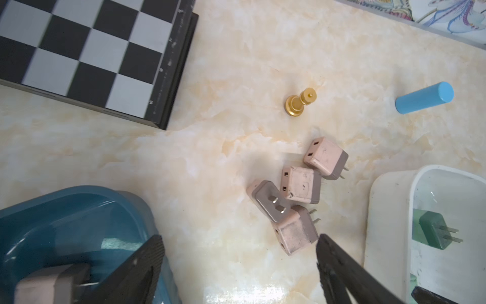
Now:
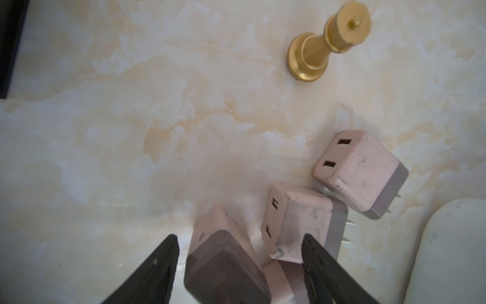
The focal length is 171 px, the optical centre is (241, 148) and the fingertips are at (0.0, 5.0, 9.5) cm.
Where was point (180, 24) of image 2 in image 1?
[236, 95]
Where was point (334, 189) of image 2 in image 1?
[314, 165]
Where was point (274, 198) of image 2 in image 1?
[285, 172]
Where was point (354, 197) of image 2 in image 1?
[323, 168]
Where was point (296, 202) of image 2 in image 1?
[296, 170]
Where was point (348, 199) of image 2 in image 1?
[320, 169]
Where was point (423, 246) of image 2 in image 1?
[370, 201]
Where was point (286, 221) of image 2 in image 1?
[292, 179]
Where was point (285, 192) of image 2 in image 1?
[290, 166]
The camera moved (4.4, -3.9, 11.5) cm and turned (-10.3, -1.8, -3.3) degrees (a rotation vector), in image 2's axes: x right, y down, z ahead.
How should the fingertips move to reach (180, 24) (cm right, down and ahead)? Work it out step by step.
Match in image 1: (236, 95)
Lens distortion: small
With the camera's turn undone = (236, 95) rotated by (10.3, 1.8, 3.3) degrees = (245, 59)
Disparity in x = 245 − 180 = 65 px
Pixels from centre = 245 − 241 = 4 px
Depth = (focal length × move right − pixels from centre × move ahead) / disparity = (171 × 4.4 − 4 × 11.5) / 65 = (752.4 − 46) / 65 = 706.4 / 65 = 10.9 cm
Right of the camera ≈ -3.9 cm
Down from the camera ≈ -7.4 cm
From the fingertips = (right, down, depth) − fingertips = (-3.9, -7.4, 10.9) − (0.0, 5.0, 9.5) = (-3.9, -12.4, 1.4) cm
Between the fingers? no
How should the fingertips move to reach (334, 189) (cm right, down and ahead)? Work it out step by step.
Match in image 1: (314, 165)
Lens distortion: small
With the camera's turn undone = (314, 165) rotated by (10.3, 1.8, 3.3) degrees = (320, 139)
Disparity in y = 139 − 189 = -50 px
Pixels from centre = 139 − 148 = -9 px
Depth = (focal length × move down − pixels from centre × move ahead) / disparity = (171 × (-3.9) − (-9) × 11.5) / (-50) = (-666.9 − (-103.5)) / (-50) = -563.4 / (-50) = 11.3 cm
Right of the camera = (x − centre x) × depth / focal length = (334 − 241) × 11.3 / 171 = 6.1 cm
Down from the camera = (y − centre y) × depth / focal length = (189 − 148) × 11.3 / 171 = 2.7 cm
From the fingertips = (right, down, depth) − fingertips = (6.1, 2.7, 11.3) − (0.0, 5.0, 9.5) = (6.1, -2.3, 1.8) cm
Between the fingers? no
